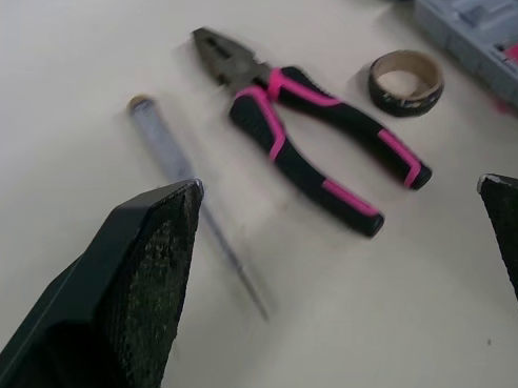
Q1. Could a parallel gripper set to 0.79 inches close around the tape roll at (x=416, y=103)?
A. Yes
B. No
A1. B.

